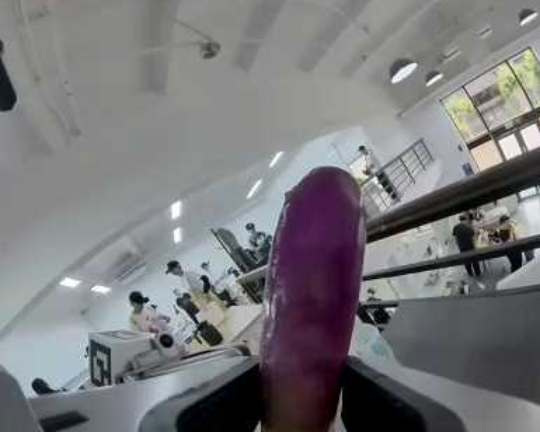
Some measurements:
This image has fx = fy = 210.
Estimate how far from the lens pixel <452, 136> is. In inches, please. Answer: 210.1
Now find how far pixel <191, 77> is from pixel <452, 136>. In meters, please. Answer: 7.399
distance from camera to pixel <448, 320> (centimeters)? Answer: 38.2
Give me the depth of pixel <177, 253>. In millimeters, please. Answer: 6575
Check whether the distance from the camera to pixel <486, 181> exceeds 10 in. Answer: Yes.
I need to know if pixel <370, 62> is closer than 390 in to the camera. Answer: Yes.
